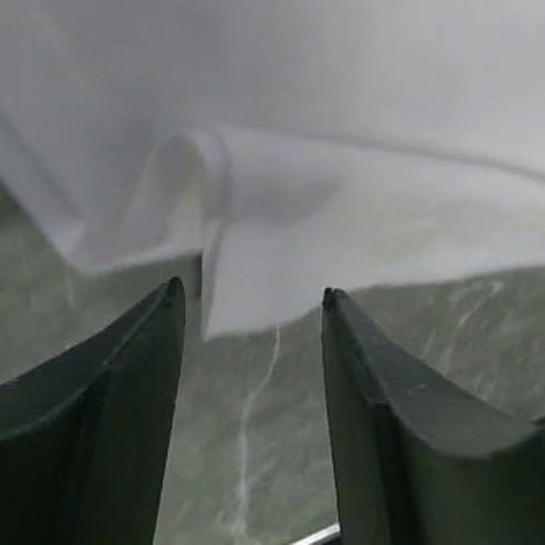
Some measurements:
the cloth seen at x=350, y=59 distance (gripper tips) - 6.8 centimetres
